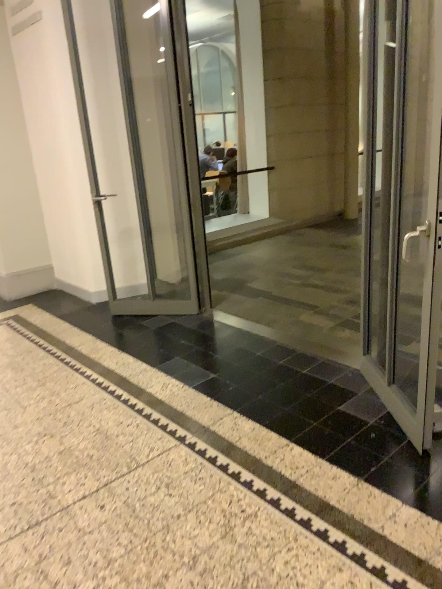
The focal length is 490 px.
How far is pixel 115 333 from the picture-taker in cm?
391

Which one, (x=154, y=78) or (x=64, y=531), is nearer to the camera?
(x=64, y=531)

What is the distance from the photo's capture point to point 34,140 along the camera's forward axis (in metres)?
4.70

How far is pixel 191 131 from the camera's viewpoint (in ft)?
12.9

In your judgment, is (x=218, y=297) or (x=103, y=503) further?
(x=218, y=297)

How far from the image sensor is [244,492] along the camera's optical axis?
6.85 ft

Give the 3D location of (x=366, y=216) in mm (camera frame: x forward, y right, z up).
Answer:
(2662, 800, 393)

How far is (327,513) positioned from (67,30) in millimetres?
3694

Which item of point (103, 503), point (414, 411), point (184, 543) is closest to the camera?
point (184, 543)

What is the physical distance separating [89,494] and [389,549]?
4.11 feet

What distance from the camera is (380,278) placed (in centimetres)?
262

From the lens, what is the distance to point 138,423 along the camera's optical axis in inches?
105

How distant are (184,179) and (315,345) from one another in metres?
1.76

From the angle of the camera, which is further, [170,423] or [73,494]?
[170,423]

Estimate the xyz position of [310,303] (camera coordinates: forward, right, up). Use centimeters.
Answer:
(423, 79, -14)

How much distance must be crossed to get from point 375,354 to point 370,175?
1.03 metres

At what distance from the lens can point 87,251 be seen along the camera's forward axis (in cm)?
464

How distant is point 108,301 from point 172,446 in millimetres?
2289

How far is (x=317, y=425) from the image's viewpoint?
2508 millimetres

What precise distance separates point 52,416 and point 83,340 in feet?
3.58

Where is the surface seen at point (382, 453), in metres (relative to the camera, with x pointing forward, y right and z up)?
(2.27, 0.76, -0.77)

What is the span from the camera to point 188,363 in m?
3.32

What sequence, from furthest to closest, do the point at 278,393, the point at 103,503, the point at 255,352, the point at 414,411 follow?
the point at 255,352
the point at 278,393
the point at 414,411
the point at 103,503
